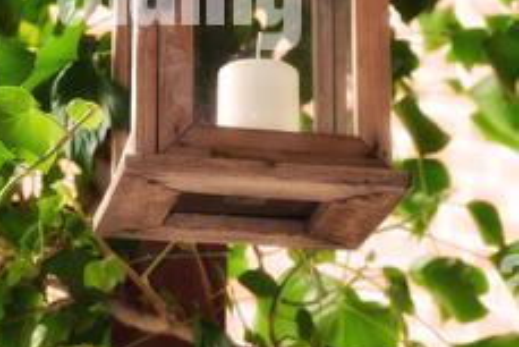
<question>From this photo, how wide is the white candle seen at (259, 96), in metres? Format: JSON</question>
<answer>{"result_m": 0.06}</answer>
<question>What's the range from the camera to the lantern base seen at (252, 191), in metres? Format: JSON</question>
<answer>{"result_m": 1.82}</answer>
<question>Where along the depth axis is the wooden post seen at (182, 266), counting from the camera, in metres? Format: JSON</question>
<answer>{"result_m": 2.19}</answer>
